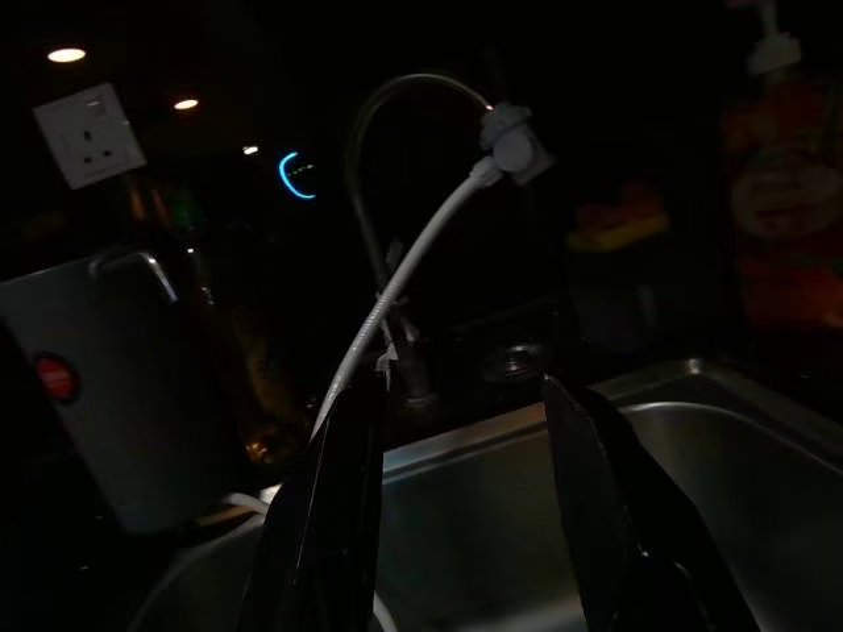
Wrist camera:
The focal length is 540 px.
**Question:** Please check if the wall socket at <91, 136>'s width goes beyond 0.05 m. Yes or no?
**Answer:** yes

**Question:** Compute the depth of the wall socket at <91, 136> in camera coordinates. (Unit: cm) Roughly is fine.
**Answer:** 49 cm

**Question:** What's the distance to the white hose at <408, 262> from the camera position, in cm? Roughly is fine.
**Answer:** 39 cm

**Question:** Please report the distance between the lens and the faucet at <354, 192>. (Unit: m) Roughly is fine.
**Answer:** 0.47 m

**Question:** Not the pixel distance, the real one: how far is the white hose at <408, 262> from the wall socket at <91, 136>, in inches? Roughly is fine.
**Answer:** 13 in

